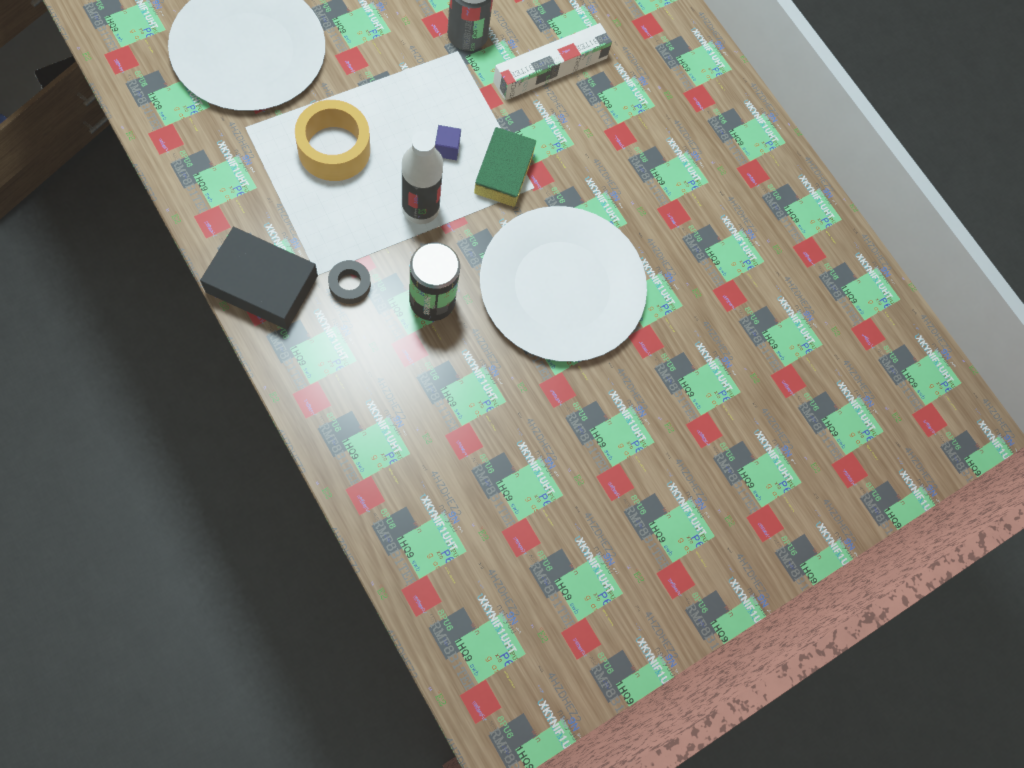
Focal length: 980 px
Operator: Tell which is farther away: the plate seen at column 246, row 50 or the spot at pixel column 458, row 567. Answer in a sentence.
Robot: Of the plate seen at column 246, row 50 and the spot at pixel column 458, row 567, the more remote from the camera is the plate seen at column 246, row 50.
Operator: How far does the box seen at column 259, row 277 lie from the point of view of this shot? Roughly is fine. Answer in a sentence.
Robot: Relative to the camera, the box seen at column 259, row 277 sits at a depth of 1.3 m.
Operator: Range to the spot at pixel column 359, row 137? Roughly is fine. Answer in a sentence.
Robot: Relative to the camera, the spot at pixel column 359, row 137 sits at a depth of 1.4 m.
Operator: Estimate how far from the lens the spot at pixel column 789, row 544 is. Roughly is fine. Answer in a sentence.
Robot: Relative to the camera, the spot at pixel column 789, row 544 sits at a depth of 1.3 m.
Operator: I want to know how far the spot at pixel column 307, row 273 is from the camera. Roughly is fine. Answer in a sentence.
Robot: The spot at pixel column 307, row 273 appears at a camera distance of 1.3 m.
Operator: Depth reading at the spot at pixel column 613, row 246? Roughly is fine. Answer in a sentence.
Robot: The camera is separated from the spot at pixel column 613, row 246 by 1.4 m.
